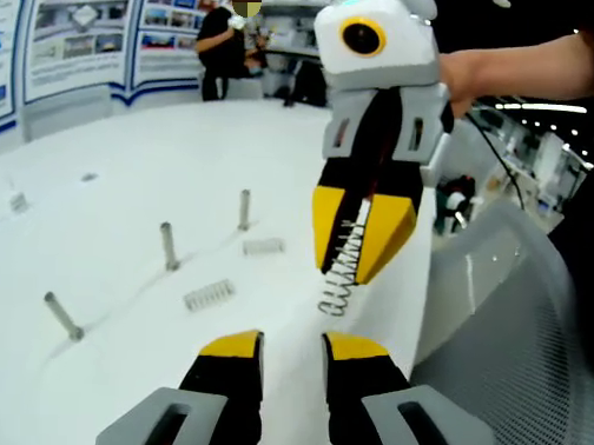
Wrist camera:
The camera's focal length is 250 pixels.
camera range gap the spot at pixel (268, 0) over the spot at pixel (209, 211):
1.62 meters
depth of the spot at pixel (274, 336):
0.22 meters
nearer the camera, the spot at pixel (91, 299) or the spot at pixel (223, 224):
The spot at pixel (91, 299)
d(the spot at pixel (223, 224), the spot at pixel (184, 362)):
0.21 meters
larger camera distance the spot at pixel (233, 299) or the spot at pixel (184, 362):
The spot at pixel (233, 299)
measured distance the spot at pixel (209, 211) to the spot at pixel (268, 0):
2.98 meters
